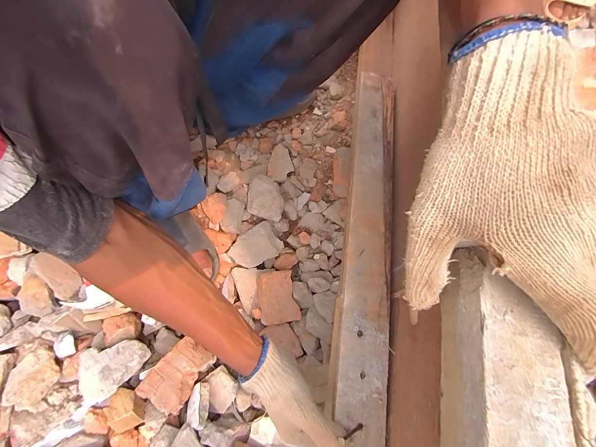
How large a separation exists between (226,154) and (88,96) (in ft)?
1.548

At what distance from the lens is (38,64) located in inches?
5.27

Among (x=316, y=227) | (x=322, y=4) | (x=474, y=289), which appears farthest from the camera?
(x=316, y=227)

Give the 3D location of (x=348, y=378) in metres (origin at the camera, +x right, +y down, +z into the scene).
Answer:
(0.057, 0.176, 0.347)

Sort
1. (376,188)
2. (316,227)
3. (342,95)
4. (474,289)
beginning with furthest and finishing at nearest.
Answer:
(342,95), (316,227), (376,188), (474,289)

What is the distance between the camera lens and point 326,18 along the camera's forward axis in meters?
0.294

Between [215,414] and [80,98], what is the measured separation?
1.603 feet

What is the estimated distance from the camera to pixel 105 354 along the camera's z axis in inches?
18.36

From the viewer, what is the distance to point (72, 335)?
0.511m

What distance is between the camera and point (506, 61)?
14.5cm

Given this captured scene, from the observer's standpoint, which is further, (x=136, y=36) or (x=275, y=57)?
(x=275, y=57)

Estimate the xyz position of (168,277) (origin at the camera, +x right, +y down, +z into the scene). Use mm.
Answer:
(-130, 54, 310)

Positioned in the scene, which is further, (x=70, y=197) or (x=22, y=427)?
(x=22, y=427)

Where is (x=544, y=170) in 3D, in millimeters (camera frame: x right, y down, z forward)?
(114, -25, 142)

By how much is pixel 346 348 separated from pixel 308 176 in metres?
0.329

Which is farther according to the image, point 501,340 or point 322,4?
point 322,4

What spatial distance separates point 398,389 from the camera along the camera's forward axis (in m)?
0.337

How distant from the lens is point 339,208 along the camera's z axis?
563mm

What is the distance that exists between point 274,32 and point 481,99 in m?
0.249

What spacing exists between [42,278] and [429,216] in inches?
24.79

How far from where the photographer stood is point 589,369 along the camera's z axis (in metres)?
0.161

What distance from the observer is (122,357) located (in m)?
0.464
